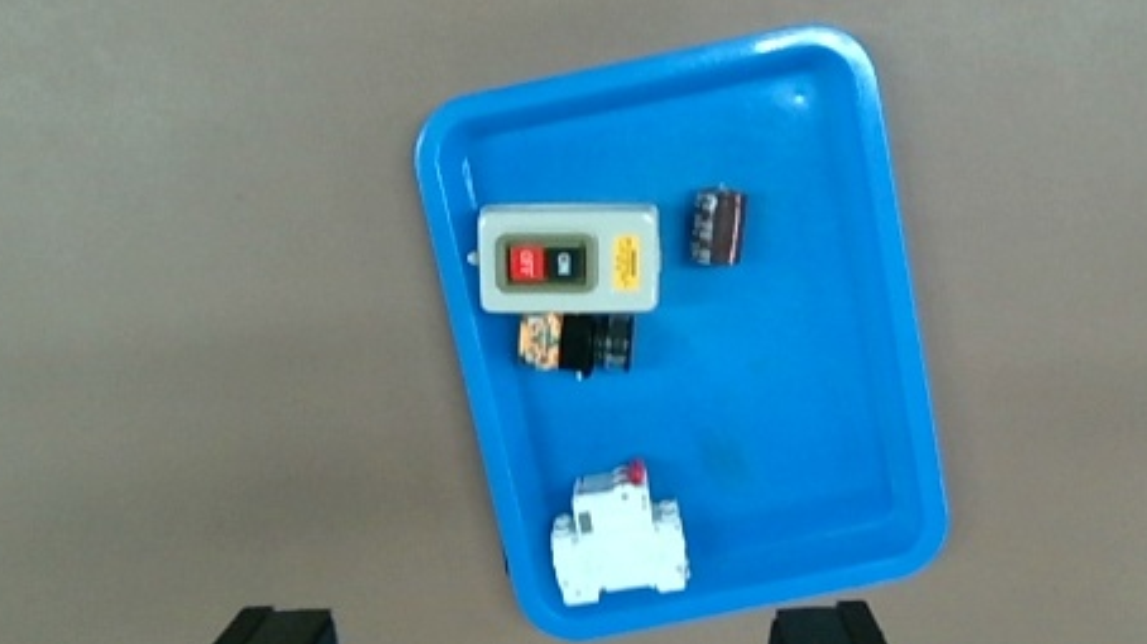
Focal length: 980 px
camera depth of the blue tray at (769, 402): 59.9 centimetres
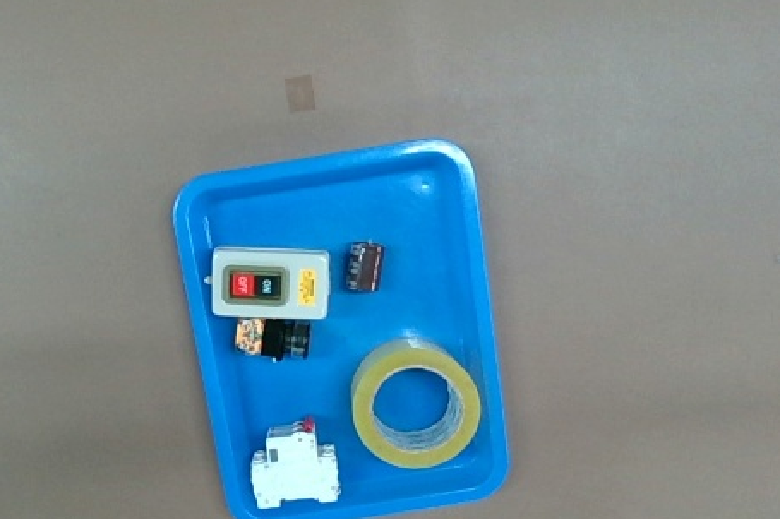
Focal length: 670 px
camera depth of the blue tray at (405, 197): 60.0 centimetres
